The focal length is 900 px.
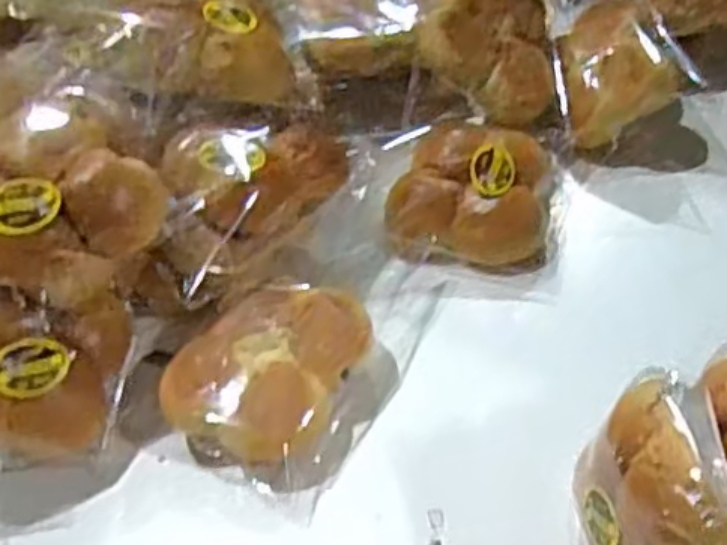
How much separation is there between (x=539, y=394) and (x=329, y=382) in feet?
0.419

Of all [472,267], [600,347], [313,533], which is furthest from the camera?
[472,267]

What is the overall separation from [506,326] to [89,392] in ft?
0.840

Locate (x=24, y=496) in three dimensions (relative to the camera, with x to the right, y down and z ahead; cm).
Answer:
(-19.0, 12.8, 54.0)

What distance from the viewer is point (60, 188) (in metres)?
0.526

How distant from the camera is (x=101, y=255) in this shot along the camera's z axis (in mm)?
540

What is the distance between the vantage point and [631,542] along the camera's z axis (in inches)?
15.35

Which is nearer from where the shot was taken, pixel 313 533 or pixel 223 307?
pixel 313 533

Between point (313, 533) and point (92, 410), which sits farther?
point (92, 410)

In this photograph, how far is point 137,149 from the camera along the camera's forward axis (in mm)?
582

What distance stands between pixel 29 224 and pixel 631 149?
41.8 centimetres

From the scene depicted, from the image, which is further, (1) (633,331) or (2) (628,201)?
(2) (628,201)

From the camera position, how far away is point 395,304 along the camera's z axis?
59.4cm

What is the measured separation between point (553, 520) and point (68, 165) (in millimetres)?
335

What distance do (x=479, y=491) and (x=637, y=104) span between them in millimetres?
297

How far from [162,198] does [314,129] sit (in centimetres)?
11.2

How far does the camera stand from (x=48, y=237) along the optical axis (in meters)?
0.526

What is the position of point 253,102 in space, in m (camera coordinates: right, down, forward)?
(-0.069, -0.108, 0.585)

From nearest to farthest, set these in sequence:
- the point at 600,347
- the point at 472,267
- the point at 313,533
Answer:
1. the point at 313,533
2. the point at 600,347
3. the point at 472,267

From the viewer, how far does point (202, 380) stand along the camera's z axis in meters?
0.543

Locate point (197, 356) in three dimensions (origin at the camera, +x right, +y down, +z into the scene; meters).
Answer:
(-0.098, 0.050, 0.553)

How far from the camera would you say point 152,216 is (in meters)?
0.552

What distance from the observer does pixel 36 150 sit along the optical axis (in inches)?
20.97
